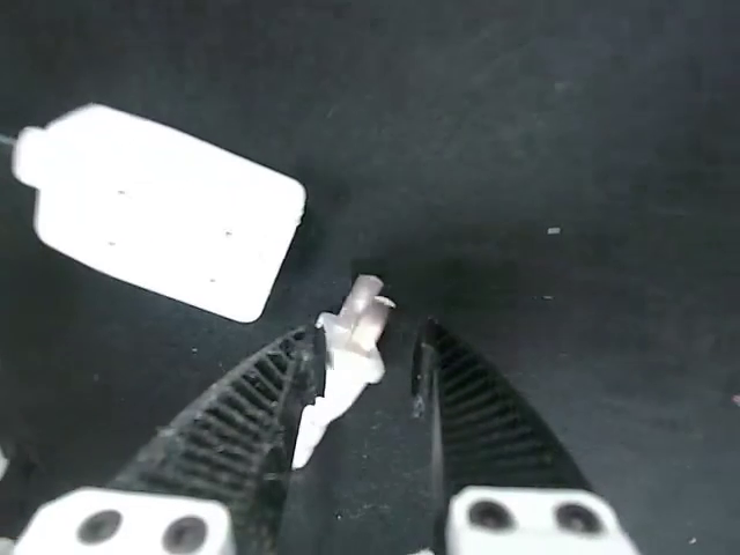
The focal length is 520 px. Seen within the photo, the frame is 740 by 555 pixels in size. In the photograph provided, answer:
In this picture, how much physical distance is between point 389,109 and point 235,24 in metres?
0.034

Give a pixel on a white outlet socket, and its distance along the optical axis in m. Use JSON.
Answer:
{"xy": [163, 213], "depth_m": 0.106}

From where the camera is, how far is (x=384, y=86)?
0.106 meters

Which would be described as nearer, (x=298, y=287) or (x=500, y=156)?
(x=500, y=156)

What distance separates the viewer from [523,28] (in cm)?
10.0

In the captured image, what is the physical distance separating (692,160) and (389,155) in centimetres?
6.4

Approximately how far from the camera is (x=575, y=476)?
8.2 centimetres

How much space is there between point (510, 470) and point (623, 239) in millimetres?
67

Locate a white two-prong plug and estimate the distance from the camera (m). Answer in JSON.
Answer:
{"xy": [349, 342], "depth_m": 0.122}

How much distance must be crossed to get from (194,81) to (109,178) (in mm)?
26

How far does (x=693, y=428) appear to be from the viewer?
0.155 m

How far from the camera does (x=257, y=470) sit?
8.6 centimetres

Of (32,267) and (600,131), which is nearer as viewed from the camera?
(600,131)

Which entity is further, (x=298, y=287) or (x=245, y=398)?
(x=298, y=287)

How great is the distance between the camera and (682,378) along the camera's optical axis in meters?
0.145

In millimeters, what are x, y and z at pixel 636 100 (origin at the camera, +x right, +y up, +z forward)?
(55, 34, 106)

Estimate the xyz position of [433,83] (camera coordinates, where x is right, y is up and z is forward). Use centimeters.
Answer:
(1.4, 3.7, 10.6)

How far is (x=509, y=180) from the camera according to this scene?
4.58 inches

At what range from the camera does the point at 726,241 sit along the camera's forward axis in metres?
0.122
